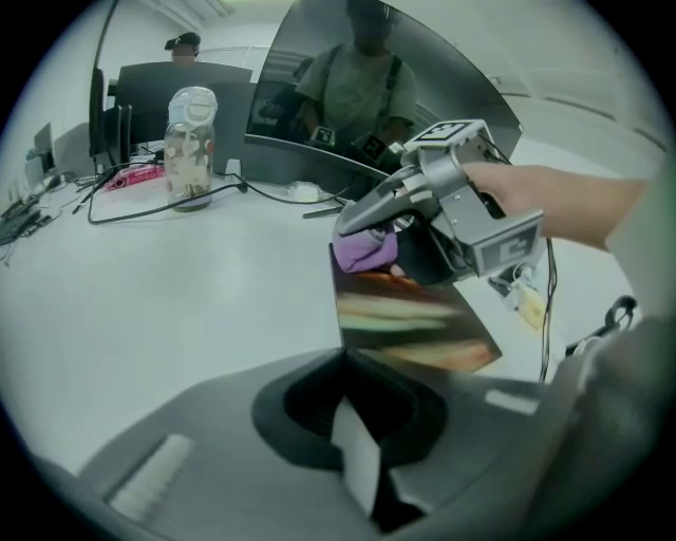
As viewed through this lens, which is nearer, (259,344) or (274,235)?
(259,344)

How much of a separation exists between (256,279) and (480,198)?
203mm

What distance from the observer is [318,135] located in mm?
472

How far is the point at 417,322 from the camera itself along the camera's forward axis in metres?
0.160

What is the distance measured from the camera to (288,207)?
0.980ft

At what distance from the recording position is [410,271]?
6.78 inches

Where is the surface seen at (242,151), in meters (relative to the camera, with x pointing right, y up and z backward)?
(-0.248, 0.295, -0.303)

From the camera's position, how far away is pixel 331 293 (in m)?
0.159

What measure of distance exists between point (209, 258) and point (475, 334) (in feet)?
1.128

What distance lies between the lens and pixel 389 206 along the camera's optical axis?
0.463 ft

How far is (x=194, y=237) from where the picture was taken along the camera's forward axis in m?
0.152

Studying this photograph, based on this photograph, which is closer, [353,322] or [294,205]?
[353,322]

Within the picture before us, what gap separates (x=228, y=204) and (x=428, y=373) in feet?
1.135

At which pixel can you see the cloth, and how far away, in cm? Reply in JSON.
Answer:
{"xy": [363, 250], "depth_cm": 17.1}

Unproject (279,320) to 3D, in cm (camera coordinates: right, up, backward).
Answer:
(-5.0, -4.0, -11.9)

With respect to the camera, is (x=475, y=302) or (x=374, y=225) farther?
(x=475, y=302)

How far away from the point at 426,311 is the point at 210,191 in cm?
36.0

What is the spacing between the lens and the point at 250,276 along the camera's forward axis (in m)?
0.142
